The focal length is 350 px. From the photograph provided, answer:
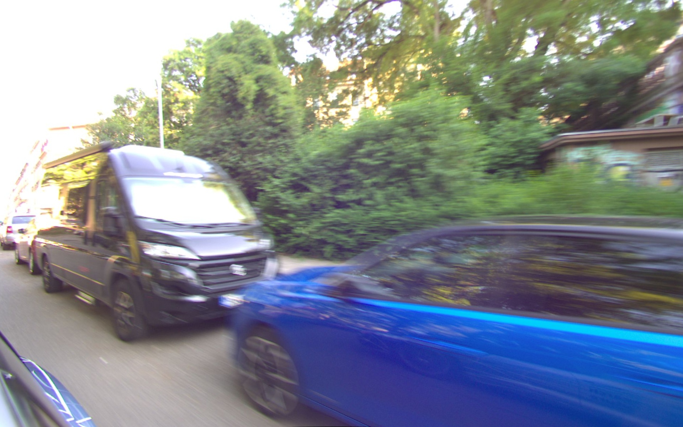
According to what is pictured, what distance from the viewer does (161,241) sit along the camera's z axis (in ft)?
13.3

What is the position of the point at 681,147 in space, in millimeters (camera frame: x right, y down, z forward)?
(9488, -1726, 9769)

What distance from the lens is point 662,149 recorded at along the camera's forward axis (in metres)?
9.86

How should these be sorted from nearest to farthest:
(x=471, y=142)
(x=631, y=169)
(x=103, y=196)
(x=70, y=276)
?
(x=103, y=196), (x=70, y=276), (x=471, y=142), (x=631, y=169)

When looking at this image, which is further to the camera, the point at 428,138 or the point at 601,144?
the point at 601,144

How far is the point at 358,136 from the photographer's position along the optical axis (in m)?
9.46

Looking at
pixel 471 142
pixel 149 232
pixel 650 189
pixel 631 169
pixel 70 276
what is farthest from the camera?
pixel 631 169

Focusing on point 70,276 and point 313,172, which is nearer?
point 70,276

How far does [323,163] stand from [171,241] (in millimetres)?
7892

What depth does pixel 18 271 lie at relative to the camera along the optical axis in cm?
935

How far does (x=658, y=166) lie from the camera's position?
9.90 metres

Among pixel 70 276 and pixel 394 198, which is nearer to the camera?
pixel 70 276

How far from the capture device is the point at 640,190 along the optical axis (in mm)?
8289

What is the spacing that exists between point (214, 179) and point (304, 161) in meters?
5.90

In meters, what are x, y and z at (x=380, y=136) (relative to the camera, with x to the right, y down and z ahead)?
(1.18, -1.98, 9.54)

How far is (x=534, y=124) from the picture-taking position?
40.2 feet

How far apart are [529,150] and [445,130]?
4.65 meters

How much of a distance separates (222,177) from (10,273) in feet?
25.2

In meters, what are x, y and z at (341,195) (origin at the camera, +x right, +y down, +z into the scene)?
(0.14, -0.44, 9.79)

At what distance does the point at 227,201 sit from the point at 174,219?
51.0 inches

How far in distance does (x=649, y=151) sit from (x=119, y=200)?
12.8 metres

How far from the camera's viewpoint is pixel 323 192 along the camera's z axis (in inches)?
375

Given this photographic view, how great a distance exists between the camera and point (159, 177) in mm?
4935
